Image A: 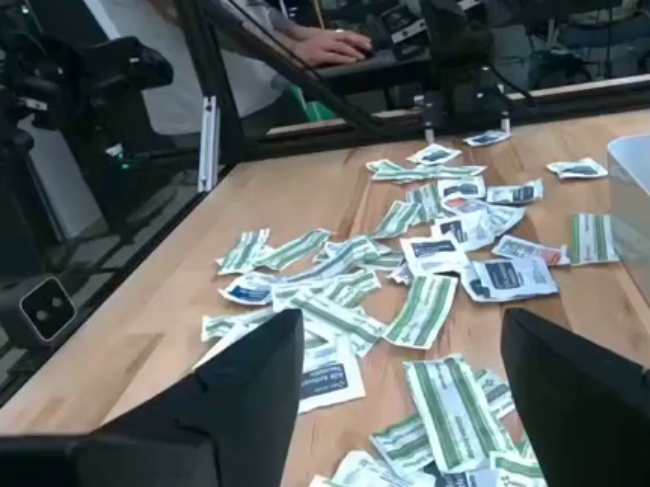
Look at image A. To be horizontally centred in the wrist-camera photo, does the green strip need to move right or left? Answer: Left
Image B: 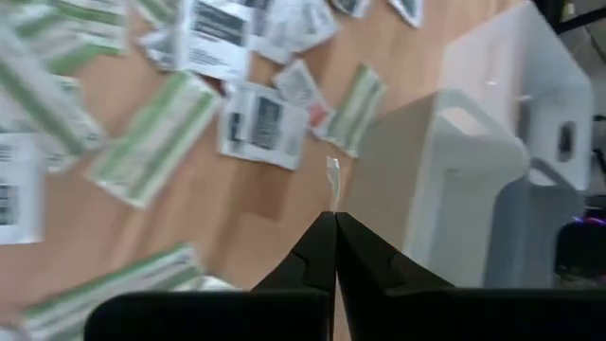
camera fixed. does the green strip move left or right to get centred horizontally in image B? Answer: Right
